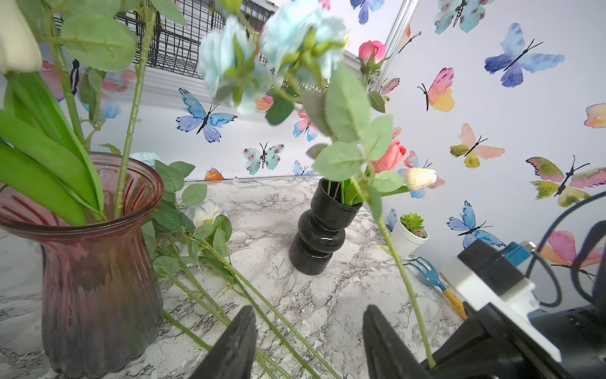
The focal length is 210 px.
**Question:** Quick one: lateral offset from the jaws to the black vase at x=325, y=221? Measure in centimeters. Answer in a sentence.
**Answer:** The left/right displacement of the black vase at x=325, y=221 relative to the tool tip is 3.6 cm to the right.

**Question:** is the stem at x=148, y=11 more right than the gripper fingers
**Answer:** no

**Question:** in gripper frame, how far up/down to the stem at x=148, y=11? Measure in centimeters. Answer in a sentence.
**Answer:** The up/down move of the end effector in its own frame that lines it up with the stem at x=148, y=11 is 14.0 cm up.

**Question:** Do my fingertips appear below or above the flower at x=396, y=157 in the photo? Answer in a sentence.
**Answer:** In the photo, the fingertips are below the flower at x=396, y=157.

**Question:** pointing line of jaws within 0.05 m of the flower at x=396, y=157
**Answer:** no

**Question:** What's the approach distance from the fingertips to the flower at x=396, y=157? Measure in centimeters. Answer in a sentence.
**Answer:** For the fingertips to be even with the flower at x=396, y=157, the arm must advance 18.4 cm.

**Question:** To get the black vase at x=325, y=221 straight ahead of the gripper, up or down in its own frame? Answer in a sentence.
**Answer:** For pointing at the black vase at x=325, y=221, the required vertical shift in the end effector's frame is down.

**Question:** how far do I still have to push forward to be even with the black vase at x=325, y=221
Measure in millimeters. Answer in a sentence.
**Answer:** To be level with the black vase at x=325, y=221, the gripper must still advance 262 mm.

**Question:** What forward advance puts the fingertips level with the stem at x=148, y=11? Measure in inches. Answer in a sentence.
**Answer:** For the fingertips to be even with the stem at x=148, y=11, the arm must advance 7.1 in.

